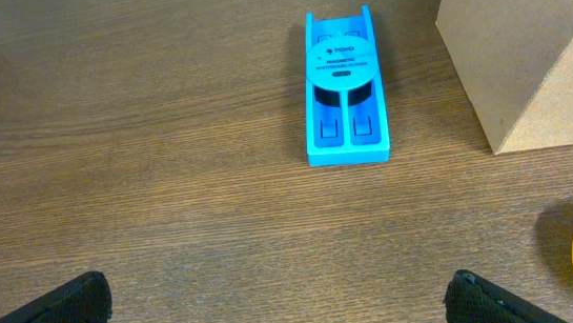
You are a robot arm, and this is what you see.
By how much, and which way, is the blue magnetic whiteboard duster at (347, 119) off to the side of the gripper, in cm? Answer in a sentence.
The arm's lateral step to align the jaws with the blue magnetic whiteboard duster at (347, 119) is 4.3 centimetres right.
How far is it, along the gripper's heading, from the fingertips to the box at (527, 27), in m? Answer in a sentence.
The axial distance from the jaws to the box at (527, 27) is 0.107 metres.
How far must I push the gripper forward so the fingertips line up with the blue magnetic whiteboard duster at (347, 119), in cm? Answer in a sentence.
Depth-wise, along the approach, the blue magnetic whiteboard duster at (347, 119) lies in front of the fingers by 14.3 centimetres.
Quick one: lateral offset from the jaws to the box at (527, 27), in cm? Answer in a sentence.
Laterally, the box at (527, 27) lies away from the gripper tips by 12.0 centimetres right.
